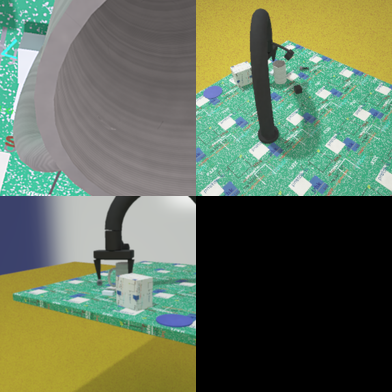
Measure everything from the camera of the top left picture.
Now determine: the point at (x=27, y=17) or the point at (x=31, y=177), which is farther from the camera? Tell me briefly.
The point at (x=31, y=177), I'd say.
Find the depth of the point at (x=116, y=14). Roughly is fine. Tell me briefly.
Around 130 mm.
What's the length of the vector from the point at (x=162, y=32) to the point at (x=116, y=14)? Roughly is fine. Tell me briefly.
~19 mm
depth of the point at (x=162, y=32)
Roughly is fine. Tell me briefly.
I'd estimate 134 mm.
